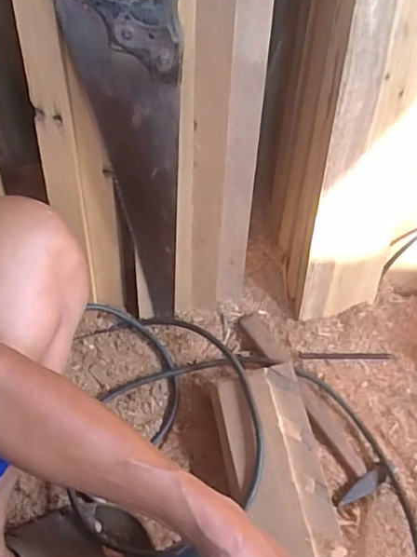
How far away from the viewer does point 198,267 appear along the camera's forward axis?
29.07 inches

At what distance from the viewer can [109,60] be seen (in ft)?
1.753

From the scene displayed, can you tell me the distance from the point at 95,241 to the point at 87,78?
215 mm

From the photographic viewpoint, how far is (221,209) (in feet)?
2.201

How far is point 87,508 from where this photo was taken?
649 mm

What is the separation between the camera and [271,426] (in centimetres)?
67.6

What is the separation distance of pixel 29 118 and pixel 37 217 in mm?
375

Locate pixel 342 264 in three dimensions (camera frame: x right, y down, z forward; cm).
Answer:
(17.9, -1.4, 76.3)

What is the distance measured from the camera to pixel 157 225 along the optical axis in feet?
2.209

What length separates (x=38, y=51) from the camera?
52.6 centimetres

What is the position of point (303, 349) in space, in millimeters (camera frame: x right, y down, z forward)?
(133, 104, 782)

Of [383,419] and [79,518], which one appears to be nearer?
[79,518]

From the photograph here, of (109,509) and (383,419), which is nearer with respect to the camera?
(109,509)

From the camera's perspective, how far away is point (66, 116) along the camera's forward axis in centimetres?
57.3

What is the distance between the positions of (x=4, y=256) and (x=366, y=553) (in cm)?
55.1

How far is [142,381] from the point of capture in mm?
744

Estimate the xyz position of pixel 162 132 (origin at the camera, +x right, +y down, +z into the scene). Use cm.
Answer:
(-5.0, -14.9, 58.9)

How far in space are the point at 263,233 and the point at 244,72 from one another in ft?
1.131

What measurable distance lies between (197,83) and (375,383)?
467 mm

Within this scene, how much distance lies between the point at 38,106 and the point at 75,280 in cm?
18.7
